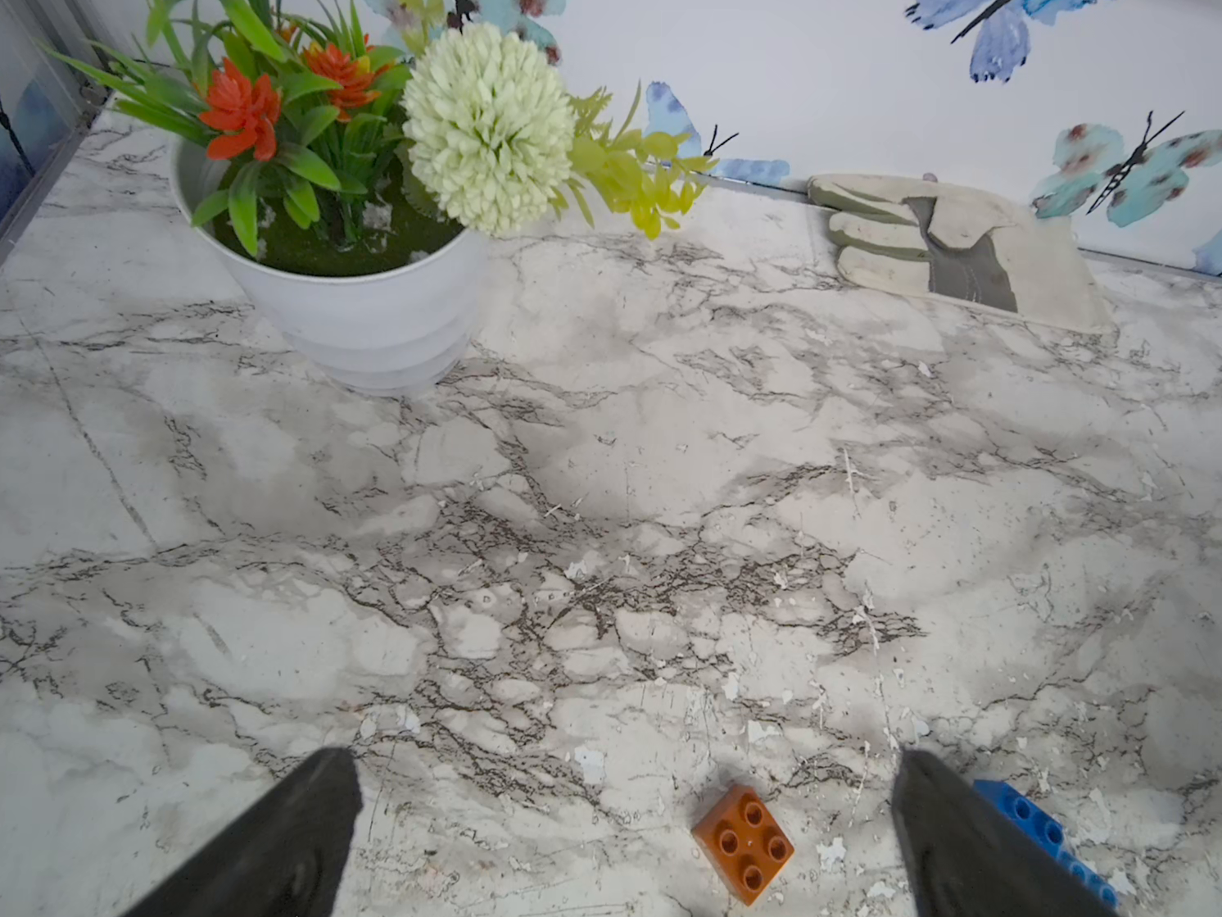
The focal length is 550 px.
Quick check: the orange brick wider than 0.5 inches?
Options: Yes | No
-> Yes
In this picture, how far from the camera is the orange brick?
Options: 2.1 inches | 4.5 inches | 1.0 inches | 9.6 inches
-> 9.6 inches
